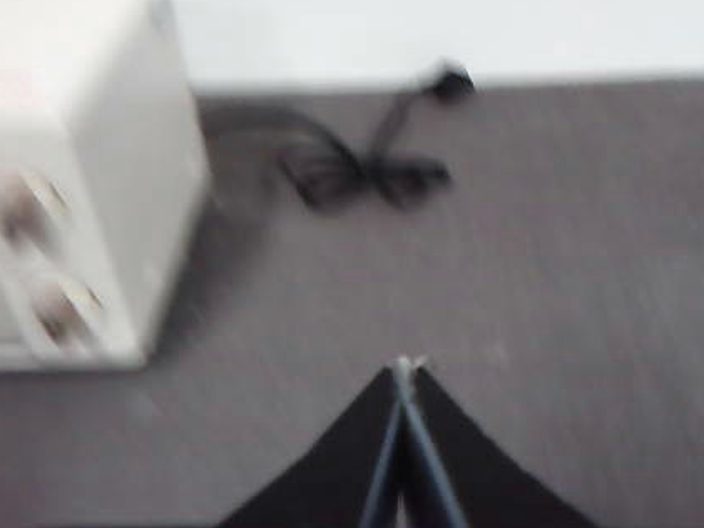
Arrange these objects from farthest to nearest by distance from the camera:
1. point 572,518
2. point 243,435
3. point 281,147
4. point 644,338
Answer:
point 281,147
point 644,338
point 243,435
point 572,518

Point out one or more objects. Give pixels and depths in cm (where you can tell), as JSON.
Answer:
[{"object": "oven", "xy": [17, 167], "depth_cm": 37.0}, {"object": "cord", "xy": [370, 164]}]

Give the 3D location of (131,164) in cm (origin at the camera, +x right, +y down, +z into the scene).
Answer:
(-12.6, -5.7, 44.1)

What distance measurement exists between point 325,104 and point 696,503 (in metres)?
0.502

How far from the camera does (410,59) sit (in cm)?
76.0

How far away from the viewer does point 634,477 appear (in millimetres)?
424

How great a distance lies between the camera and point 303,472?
0.301 ft

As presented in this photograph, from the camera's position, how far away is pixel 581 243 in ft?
1.897

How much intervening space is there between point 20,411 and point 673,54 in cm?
66.6

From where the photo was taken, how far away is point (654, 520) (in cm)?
40.4

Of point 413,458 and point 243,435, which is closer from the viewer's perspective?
point 413,458

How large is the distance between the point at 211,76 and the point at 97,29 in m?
0.363

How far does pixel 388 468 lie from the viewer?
0.342 ft

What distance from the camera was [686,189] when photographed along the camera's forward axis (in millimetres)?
622

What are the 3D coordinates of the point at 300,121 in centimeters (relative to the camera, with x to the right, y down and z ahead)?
(-5.0, -13.8, 72.8)

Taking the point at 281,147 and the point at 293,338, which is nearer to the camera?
the point at 293,338

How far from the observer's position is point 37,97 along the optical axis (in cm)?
36.2

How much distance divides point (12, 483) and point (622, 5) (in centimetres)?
64.8
